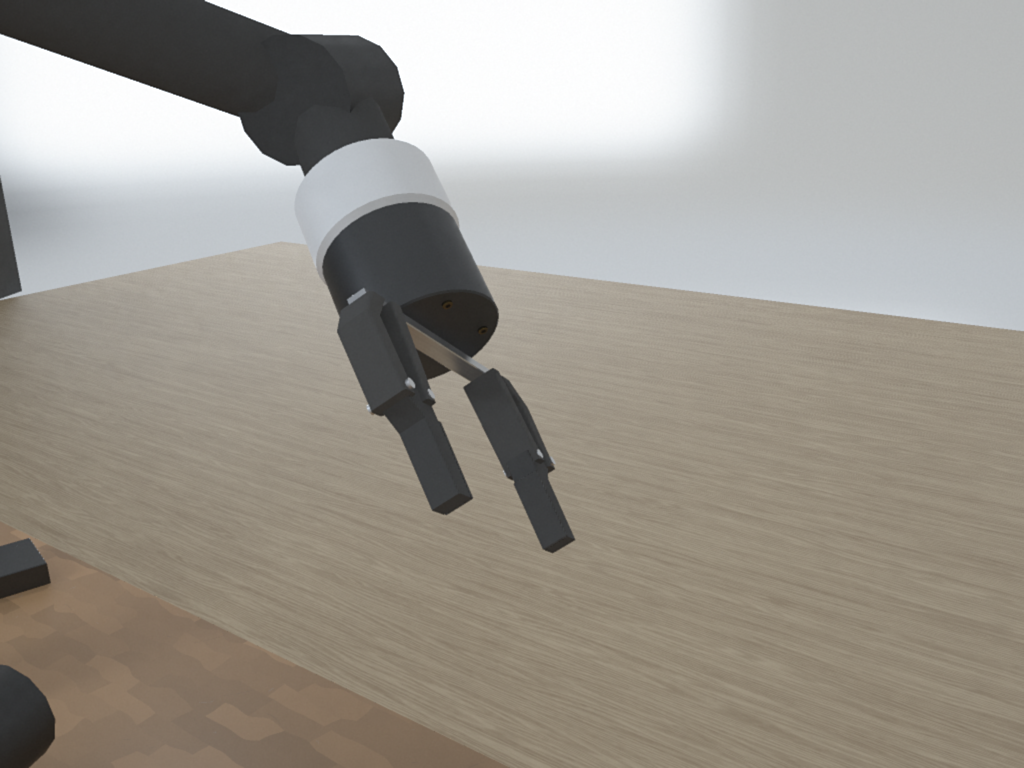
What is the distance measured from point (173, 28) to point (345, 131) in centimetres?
9.5

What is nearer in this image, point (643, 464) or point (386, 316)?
point (386, 316)

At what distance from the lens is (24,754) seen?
565 millimetres

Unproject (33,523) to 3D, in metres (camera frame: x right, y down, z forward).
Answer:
(-1.316, 0.384, 2.760)

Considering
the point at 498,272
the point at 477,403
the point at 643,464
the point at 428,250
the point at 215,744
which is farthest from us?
the point at 498,272

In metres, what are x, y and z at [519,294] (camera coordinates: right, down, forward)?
(0.039, -0.463, 5.193)

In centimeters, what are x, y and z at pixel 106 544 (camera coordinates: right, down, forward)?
(-106.0, 42.0, 262.4)

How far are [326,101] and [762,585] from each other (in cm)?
202.0

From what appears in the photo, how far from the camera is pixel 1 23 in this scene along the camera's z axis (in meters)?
0.47

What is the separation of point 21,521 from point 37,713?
96.90 inches

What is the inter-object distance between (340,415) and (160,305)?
217.3 centimetres

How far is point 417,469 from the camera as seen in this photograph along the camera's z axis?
37.9 cm

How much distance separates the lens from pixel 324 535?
2.63 metres

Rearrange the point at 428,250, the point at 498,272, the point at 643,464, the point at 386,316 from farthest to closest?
the point at 498,272, the point at 643,464, the point at 428,250, the point at 386,316

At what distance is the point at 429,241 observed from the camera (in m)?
0.45

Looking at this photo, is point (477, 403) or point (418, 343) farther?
point (477, 403)

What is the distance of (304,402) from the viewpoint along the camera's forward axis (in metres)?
3.66

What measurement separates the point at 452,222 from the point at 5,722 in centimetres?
37.4

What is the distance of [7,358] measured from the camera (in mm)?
4360

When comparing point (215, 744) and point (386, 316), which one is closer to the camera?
point (386, 316)

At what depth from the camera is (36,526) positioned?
2.74 meters

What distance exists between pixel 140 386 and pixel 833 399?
2.60 m

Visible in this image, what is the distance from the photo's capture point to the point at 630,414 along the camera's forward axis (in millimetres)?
3427
